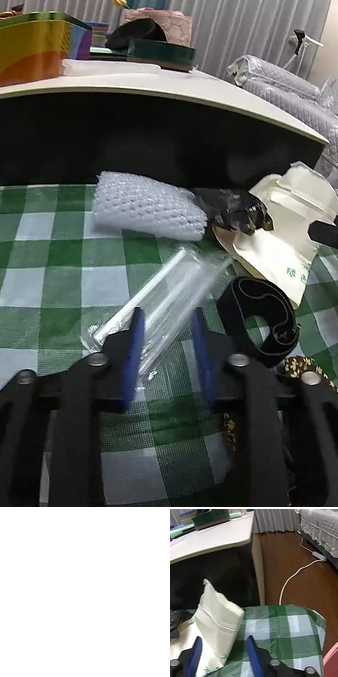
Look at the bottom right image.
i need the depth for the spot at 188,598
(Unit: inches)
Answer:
6.9 in.
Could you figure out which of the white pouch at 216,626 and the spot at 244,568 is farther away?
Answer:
The spot at 244,568.
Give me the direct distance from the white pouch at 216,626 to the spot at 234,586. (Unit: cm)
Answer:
6.5 cm.
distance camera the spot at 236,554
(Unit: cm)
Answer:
13.2 cm.
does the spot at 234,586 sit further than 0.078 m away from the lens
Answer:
Yes.
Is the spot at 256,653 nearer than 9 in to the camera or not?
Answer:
Yes.
